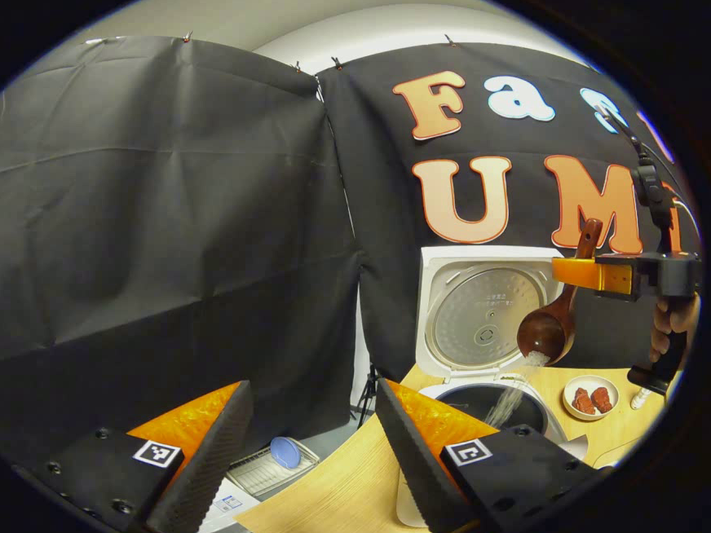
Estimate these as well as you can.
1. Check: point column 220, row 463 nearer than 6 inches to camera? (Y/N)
Y
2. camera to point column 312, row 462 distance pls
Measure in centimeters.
98.1
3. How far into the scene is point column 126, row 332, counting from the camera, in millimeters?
342
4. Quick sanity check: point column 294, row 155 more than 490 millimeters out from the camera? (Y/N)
Y
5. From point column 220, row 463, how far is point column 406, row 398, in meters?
0.098
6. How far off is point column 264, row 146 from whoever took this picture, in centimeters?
66.7
